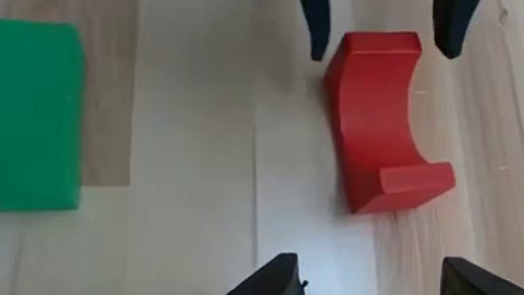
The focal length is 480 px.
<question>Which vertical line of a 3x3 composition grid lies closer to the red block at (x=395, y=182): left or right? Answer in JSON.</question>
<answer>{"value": "right"}</answer>
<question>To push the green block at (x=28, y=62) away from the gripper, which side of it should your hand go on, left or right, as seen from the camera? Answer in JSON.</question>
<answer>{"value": "right"}</answer>
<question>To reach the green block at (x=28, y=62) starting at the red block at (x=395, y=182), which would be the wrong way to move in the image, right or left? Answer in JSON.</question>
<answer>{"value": "right"}</answer>
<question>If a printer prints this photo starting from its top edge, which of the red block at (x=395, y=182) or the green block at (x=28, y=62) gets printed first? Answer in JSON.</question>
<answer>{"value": "the green block"}</answer>
